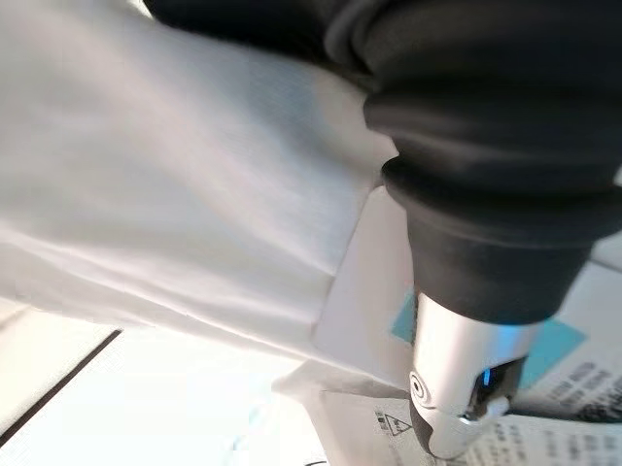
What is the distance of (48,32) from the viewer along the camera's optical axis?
0.095 meters

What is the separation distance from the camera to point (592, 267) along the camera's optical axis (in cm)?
7.7

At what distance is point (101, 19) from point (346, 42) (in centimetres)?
8.1

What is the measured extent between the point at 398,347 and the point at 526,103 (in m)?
0.079

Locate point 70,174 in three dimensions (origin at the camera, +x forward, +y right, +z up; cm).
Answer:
(11.4, -9.6, 2.9)

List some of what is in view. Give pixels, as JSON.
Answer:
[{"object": "printed care label", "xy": [506, 428]}]

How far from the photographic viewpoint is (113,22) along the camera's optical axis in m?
0.089

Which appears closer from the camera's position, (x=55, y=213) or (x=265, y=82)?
(x=265, y=82)

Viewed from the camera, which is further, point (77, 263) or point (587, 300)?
point (77, 263)

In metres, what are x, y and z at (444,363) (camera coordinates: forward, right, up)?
(0.077, 0.030, -0.028)

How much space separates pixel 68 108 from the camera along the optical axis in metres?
0.105

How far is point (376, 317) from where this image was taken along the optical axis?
3.94 inches

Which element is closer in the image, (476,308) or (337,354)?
(476,308)

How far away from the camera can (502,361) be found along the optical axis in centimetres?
7.2

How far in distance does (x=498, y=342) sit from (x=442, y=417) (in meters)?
0.036

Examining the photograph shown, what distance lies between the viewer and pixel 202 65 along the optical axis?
0.086 meters

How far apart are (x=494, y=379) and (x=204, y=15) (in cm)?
11.9

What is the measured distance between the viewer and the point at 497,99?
4.3cm
